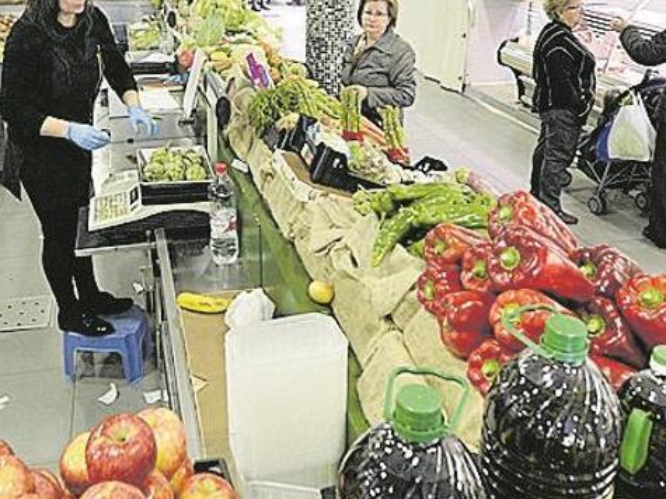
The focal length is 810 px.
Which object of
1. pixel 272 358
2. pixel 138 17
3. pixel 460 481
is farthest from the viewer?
pixel 138 17

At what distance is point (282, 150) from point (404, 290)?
1317 mm

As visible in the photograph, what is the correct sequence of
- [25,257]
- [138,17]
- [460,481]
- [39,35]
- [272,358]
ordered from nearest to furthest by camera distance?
[460,481]
[272,358]
[39,35]
[25,257]
[138,17]

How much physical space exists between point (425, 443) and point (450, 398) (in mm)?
734

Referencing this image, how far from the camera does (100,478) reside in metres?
1.20

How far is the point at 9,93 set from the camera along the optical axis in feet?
11.2

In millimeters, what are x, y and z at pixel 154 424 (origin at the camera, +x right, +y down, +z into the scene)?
(-306, 299, 1371)

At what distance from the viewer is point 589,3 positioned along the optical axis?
8002 mm

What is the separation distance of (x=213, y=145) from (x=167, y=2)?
168 inches

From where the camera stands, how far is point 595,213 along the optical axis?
6.49 metres

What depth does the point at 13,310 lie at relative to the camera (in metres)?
4.73

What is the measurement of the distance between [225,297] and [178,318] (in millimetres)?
237

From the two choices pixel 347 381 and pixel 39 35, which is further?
pixel 39 35

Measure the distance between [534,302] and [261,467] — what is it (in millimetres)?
832

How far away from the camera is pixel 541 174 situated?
6.11 metres

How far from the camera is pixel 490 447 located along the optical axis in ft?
3.94

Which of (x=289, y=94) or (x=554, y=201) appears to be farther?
(x=554, y=201)

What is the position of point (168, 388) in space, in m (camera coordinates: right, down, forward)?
(-0.69, 0.59, 3.36)

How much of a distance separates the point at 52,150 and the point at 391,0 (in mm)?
2333

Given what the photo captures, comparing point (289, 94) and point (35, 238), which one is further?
point (35, 238)

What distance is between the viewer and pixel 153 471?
127 centimetres

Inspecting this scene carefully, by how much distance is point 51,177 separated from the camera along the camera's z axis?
3.68 meters

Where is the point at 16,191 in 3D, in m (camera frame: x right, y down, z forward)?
(-1.63, -0.30, 4.07)
